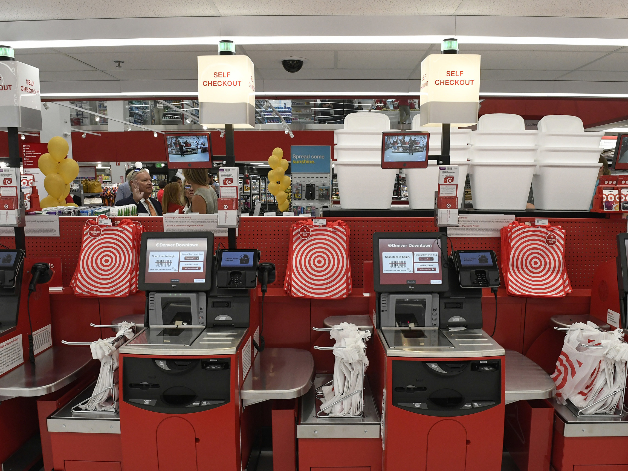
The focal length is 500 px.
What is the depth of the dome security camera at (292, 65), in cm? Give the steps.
Opposite edges: (281, 63), (303, 63)
True span: about 27.1 cm
Apparent span = 303 - 281 = 22 px
Depth = focal length * true span / apparent span = 500 * 27.1 / 22 = 615.9 cm
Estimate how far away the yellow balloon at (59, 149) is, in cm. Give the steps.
Opposite edges: (58, 136), (58, 162)
True span: about 24.8 cm
Apparent span = 162 - 136 = 26 px
Depth = focal length * true span / apparent span = 500 * 24.8 / 26 = 476.9 cm
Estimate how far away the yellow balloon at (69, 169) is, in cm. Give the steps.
Opposite edges: (60, 161), (74, 178)
True span: about 21.1 cm
Apparent span = sqrt((74 - 60)^2 + (178 - 161)^2) = 22 px
Depth = focal length * true span / apparent span = 500 * 21.1 / 22 = 479.5 cm
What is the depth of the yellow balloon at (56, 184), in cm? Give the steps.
Opposite edges: (56, 172), (56, 198)
True span: about 24.6 cm
Apparent span = 198 - 172 = 26 px
Depth = focal length * true span / apparent span = 500 * 24.6 / 26 = 473.1 cm
